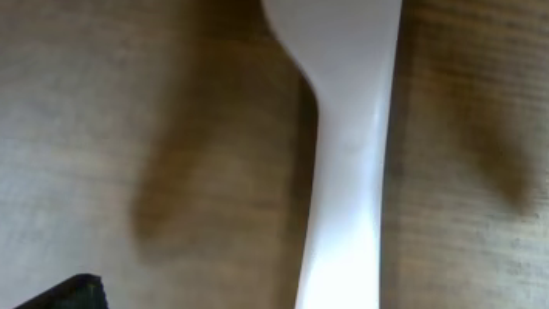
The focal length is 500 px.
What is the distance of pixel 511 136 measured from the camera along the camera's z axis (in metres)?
0.093

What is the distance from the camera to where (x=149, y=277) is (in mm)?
116

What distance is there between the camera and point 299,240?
10.8cm

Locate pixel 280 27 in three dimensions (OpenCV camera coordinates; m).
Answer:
(0.001, -0.022, 0.084)

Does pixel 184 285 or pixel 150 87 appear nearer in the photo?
pixel 150 87

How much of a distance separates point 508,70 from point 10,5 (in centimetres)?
8.7

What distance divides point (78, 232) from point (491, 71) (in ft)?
0.292

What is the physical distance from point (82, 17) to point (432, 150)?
67 millimetres

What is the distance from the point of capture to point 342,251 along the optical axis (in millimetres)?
106

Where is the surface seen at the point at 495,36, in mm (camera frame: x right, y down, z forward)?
(39, -21, 84)

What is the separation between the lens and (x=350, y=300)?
112 millimetres

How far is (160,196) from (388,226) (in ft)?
0.155

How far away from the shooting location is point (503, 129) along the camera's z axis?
0.092 metres

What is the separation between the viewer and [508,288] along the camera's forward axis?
0.111 metres

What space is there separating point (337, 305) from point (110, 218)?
0.052m

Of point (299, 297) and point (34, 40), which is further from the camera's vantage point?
point (299, 297)

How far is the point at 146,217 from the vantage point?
0.356 feet

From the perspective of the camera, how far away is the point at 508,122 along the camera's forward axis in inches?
3.60

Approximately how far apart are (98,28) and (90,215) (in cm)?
4.0

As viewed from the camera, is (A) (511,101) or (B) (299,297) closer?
(A) (511,101)

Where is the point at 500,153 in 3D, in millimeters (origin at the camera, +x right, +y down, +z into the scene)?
(45, 0, 95)
